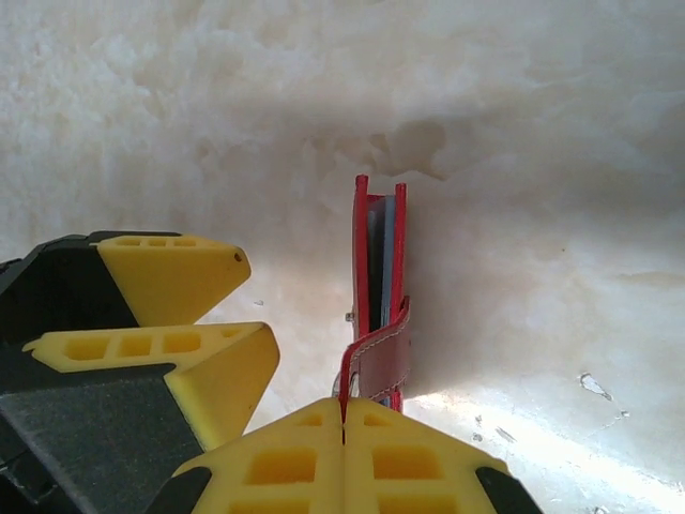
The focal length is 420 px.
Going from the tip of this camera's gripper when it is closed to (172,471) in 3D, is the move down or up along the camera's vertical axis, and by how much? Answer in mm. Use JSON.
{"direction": "down", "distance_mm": 19}

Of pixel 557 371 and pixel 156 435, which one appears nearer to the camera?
pixel 156 435

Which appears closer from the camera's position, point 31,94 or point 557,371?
point 557,371

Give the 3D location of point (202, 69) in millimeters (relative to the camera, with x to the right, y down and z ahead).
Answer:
(-93, -127, 277)

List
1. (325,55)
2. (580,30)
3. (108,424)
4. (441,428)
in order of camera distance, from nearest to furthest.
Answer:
(108,424) → (580,30) → (441,428) → (325,55)

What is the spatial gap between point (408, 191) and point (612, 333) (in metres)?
0.10

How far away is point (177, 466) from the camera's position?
10.8 cm

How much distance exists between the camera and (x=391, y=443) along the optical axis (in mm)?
71

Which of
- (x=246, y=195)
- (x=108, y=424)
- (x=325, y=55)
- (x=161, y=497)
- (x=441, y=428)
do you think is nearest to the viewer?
(x=161, y=497)

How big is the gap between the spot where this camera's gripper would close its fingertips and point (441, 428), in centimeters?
12.7

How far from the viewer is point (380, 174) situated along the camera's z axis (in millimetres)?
211

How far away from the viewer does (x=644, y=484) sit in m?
0.16

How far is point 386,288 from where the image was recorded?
0.603ft

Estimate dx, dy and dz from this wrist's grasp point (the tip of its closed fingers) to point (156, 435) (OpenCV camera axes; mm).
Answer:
(-47, 8, 10)

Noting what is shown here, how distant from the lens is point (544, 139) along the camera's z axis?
0.558ft

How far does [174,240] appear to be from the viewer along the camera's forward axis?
0.20 m

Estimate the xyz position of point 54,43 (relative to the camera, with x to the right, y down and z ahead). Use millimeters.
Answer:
(-265, -201, 383)

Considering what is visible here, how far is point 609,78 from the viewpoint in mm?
157

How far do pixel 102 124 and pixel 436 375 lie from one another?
331 mm

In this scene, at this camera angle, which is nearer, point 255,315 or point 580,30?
point 580,30

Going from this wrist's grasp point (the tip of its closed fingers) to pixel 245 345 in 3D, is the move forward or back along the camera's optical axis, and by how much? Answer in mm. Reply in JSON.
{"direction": "forward", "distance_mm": 28}

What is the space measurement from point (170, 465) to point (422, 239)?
0.459ft

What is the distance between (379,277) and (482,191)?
0.194 feet

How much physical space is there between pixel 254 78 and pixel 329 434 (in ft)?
0.77

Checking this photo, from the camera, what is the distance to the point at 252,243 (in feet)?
0.86

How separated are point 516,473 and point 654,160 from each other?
0.14 m

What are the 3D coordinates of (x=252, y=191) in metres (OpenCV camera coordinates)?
(-0.056, -0.043, 0.260)
